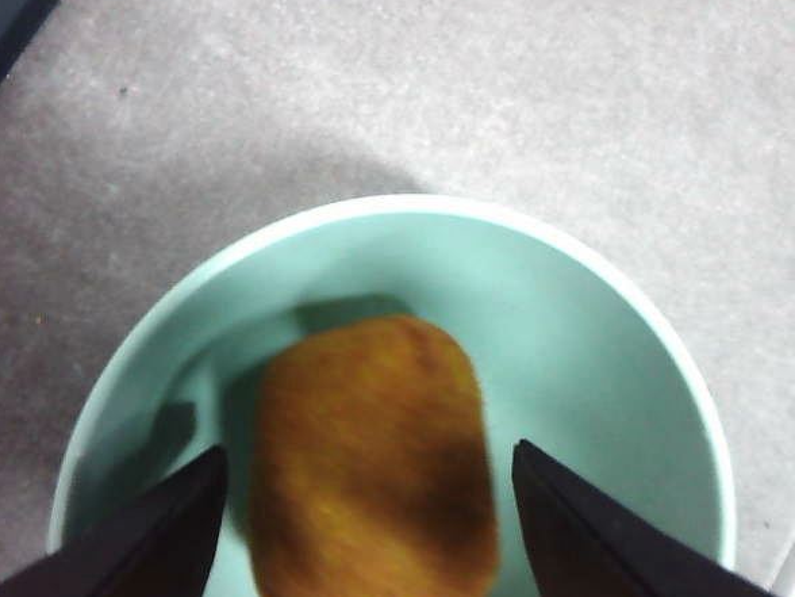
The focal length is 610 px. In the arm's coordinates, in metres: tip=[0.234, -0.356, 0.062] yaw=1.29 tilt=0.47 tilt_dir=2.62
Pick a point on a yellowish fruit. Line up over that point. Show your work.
Yellowish fruit: at (373, 479)
Spot straight below the gripper: (377, 461)
Error right in the image ~ -0.002 m
Error up in the image ~ -0.002 m
Image right, in the arm's axes = (cos(yaw), sin(yaw)) = (cos(1.29), sin(1.29)) = (0.277, 0.961)
Image up, in the arm's axes = (-sin(yaw), cos(yaw)) = (-0.961, 0.277)
Move = error right * image right + error up * image up = -0.002 * (0.277, 0.961) + (-0.002) * (-0.961, 0.277) = (0.001, -0.002) m
Target = tip + move = (0.234, -0.356) + (0.001, -0.002) = (0.235, -0.358) m
Length of the move = sqrt(0.001**2 + (-0.002)**2) = 0.002 m
Already lined up (within 0.02 m)? 0.002 < 0.02, so yes
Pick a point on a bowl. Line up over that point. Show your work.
Bowl: at (579, 341)
Spot straight below the gripper: (377, 461)
Error right in the image ~ 0.044 m
Error up in the image ~ 0.024 m
Image right, in the arm's axes = (cos(yaw), sin(yaw)) = (cos(1.29), sin(1.29)) = (0.277, 0.961)
Image up, in the arm's axes = (-sin(yaw), cos(yaw)) = (-0.961, 0.277)
Move = error right * image right + error up * image up = 0.044 * (0.277, 0.961) + 0.024 * (-0.961, 0.277) = (-0.011, 0.049) m
Target = tip + move = (0.234, -0.356) + (-0.011, 0.049) = (0.223, -0.307) m
Length of the move = sqrt((-0.011)**2 + 0.049**2) = 0.050 m
Already lined up (within 0.02 m)? 0.050 >= 0.02, so no
